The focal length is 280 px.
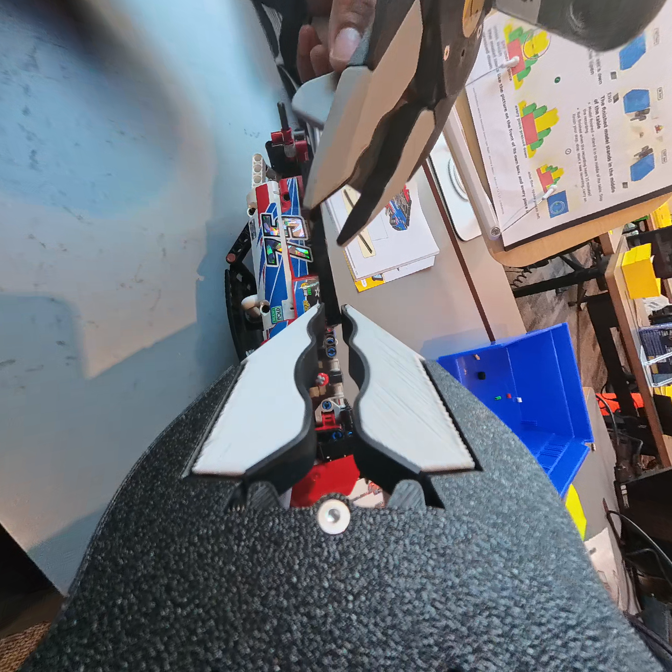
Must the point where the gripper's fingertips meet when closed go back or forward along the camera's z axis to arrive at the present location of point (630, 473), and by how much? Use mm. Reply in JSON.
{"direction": "forward", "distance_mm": 404}

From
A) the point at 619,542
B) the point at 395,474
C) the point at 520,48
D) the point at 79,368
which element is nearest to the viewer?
the point at 395,474

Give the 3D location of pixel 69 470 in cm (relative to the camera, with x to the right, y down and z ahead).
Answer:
(-15.9, 8.0, 16.8)

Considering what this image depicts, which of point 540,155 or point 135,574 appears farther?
point 540,155

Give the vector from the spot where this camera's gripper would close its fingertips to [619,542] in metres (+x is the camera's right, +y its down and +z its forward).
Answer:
(0.559, 0.421, 0.403)

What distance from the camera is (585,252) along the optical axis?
135.24 inches

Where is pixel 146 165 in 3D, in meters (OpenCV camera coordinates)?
(-0.147, -0.132, 0.219)

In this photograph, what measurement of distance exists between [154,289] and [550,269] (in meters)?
3.595

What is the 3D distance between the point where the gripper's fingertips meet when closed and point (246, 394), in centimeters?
8.1

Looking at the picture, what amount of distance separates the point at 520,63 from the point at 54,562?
25.88 inches

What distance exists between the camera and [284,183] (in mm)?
177

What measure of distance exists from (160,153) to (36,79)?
73 mm

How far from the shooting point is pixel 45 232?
0.583 ft

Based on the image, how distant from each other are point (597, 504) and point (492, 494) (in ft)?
2.279

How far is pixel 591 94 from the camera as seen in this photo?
1.182ft

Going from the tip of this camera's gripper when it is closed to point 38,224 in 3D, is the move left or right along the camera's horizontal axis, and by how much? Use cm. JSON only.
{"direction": "left", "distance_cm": 18.6}

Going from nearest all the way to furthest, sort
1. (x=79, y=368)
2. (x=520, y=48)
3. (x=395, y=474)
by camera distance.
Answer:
(x=395, y=474)
(x=79, y=368)
(x=520, y=48)

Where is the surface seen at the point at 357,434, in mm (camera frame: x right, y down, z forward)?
(6, 25, 72)

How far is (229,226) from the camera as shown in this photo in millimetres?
253

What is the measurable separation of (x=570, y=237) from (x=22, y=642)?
1.270 m

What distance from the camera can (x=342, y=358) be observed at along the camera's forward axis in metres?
0.309

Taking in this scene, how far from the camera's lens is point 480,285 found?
53.8cm

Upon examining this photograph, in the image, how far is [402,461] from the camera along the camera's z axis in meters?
0.065

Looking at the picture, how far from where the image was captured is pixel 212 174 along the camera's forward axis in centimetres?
25.0

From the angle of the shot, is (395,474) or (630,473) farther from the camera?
(630,473)

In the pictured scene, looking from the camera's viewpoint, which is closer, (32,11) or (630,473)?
(32,11)
